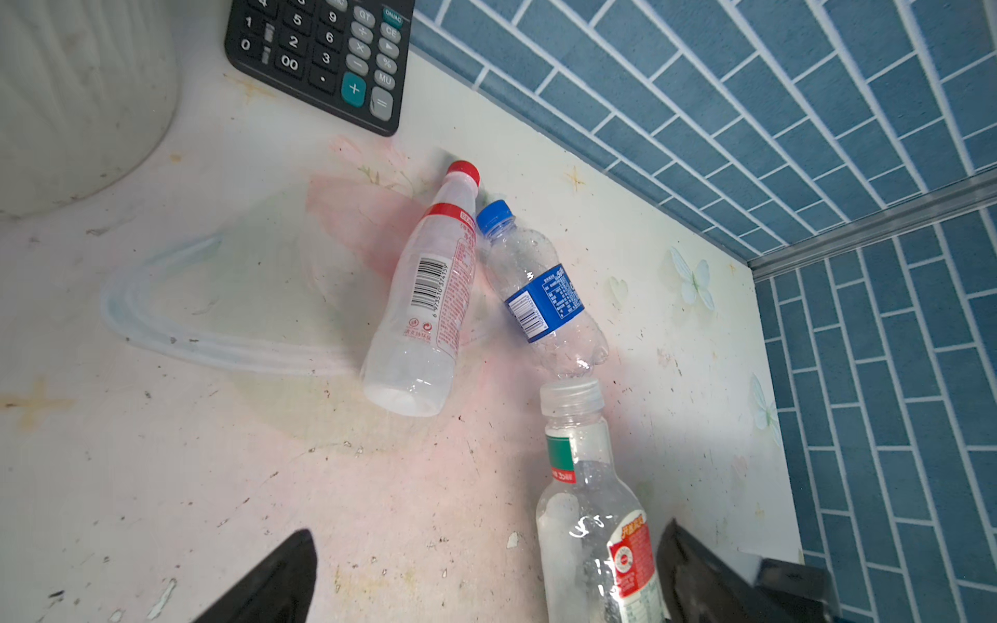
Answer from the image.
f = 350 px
Moving your eyes downward from the top of the picture, which do you hit first: the plastic bottle @ (x=410, y=362) or the black calculator @ (x=327, y=50)?
the black calculator
Spin the picture a full turn in its own plane. Which side of the blue-labelled bottle @ (x=524, y=271) is the black calculator @ (x=327, y=50) on then, right or left?
left
If the black calculator @ (x=327, y=50) and the blue-labelled bottle @ (x=524, y=271) swapped places, would the black calculator @ (x=327, y=50) end up farther right in the picture?
yes
